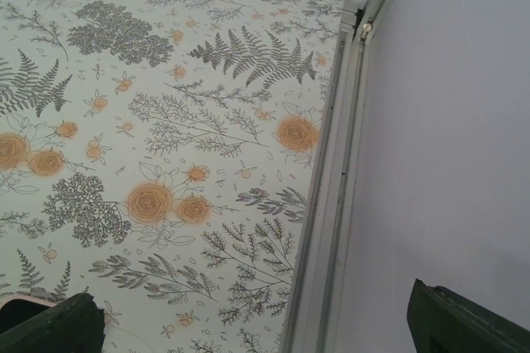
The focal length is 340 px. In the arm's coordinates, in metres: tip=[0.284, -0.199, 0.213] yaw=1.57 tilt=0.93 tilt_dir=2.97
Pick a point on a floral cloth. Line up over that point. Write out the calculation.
Floral cloth: at (122, 113)
Spot straight below the gripper: (212, 341)
Gap right in the picture ≈ -0.109 m
Gap up in the picture ≈ 0.217 m
Picture right, in the arm's axes = (cos(yaw), sin(yaw)) = (cos(1.57), sin(1.57)) = (0.001, 1.000)
Picture up, in the arm's axes = (-sin(yaw), cos(yaw)) = (-1.000, 0.001)
Move = gap right × picture right + gap up × picture up = -0.109 × (0.001, 1.000) + 0.217 × (-1.000, 0.001) = (-0.217, -0.109) m
New position = tip + move = (0.284, -0.199) + (-0.217, -0.109) = (0.067, -0.308) m
Distance to move = √((-0.217)² + (-0.109)²) = 0.243 m
Lined up already (within 0.02 m)? 0.243 ≥ 0.02, so no
